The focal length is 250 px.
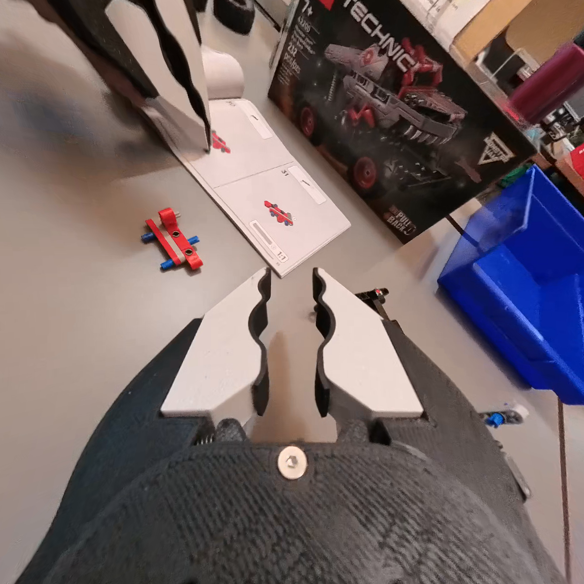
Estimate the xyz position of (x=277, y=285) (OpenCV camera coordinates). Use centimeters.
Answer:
(-1.2, -0.5, 20.6)

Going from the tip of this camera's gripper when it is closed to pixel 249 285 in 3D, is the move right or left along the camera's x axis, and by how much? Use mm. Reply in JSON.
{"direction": "left", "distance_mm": 20}

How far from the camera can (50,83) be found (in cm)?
18.7

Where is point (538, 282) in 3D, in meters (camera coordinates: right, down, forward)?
(0.466, -0.018, 0.463)

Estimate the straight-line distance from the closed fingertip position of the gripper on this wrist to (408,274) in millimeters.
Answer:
200

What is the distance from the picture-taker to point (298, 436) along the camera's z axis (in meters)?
0.165

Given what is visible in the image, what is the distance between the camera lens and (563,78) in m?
0.321

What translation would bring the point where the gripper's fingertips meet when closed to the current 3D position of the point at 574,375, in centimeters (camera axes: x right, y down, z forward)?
(31.0, 10.6, 11.6)

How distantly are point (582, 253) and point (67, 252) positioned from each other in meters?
0.673

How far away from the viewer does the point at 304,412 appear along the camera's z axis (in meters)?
0.173

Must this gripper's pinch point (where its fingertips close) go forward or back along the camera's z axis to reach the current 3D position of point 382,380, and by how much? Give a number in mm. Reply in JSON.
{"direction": "back", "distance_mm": 82}

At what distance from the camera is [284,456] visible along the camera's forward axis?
0.052 metres

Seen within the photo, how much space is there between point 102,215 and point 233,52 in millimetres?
310

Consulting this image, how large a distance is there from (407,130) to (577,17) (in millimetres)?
1425

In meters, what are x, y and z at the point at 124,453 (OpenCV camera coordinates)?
(-0.037, 0.036, 0.054)

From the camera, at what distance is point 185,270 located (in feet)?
0.576

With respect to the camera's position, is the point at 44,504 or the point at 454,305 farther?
the point at 454,305

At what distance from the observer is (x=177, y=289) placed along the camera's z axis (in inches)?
6.62

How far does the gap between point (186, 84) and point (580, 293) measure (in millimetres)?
597

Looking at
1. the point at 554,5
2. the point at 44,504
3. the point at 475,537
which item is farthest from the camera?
the point at 554,5

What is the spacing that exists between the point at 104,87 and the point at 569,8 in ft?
5.333

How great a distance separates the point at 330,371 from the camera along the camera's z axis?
73mm

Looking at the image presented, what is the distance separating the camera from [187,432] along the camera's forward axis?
2.29 inches

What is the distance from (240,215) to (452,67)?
21.9 centimetres

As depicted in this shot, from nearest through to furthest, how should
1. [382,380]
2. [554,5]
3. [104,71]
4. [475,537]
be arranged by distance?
[475,537], [382,380], [104,71], [554,5]

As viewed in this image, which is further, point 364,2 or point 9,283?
point 364,2

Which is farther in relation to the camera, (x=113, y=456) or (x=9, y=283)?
(x=9, y=283)
